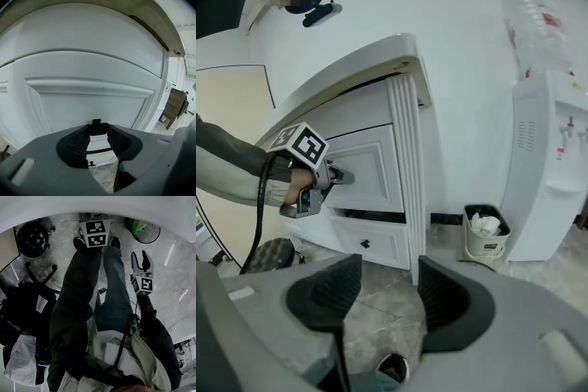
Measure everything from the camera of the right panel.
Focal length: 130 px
(1) Camera-to-point at (390, 108) range (m)?
Solution: 0.227 metres
(2) Estimate the distance that separates the point at (418, 221) and the fluted white post seen at (412, 170). I need it in m.
Solution: 0.144 metres
(3) The point at (418, 221) — depth (m)?
Solution: 0.343 metres
